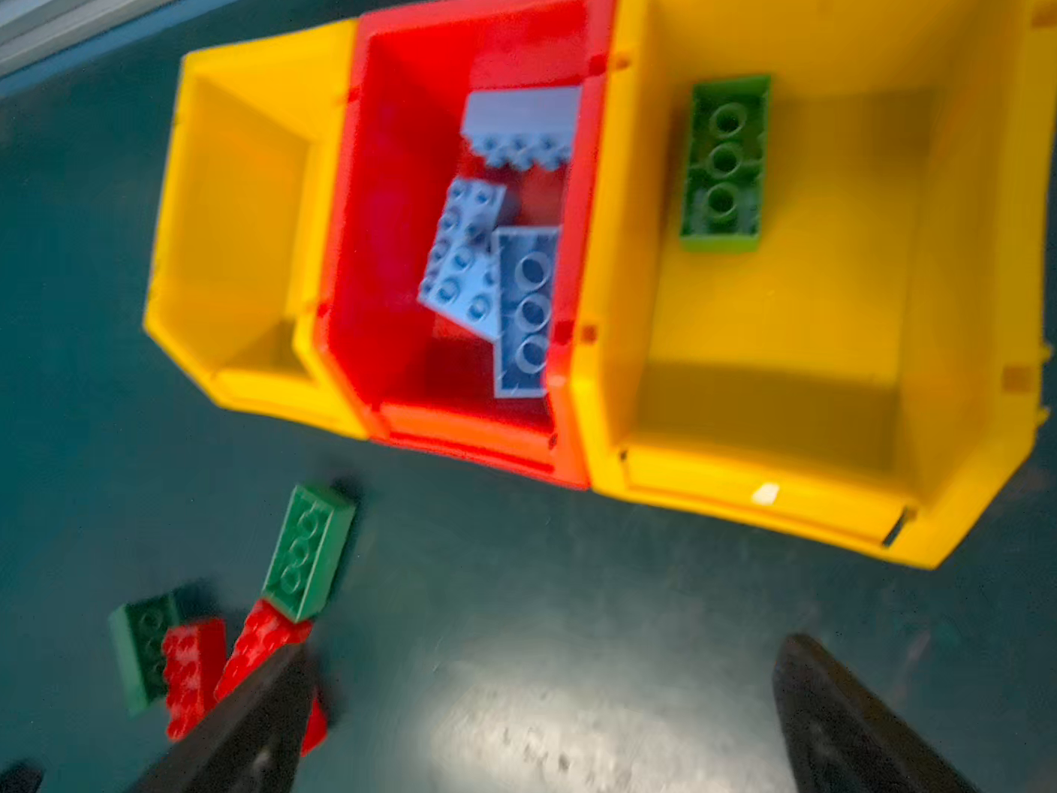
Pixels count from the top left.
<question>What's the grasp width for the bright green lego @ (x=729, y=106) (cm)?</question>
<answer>3.1</answer>
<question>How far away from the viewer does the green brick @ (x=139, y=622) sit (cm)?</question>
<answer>33.9</answer>
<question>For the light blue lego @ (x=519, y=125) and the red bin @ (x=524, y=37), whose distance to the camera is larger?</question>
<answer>light blue lego</answer>
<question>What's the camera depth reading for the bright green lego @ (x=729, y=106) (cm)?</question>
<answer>20.3</answer>
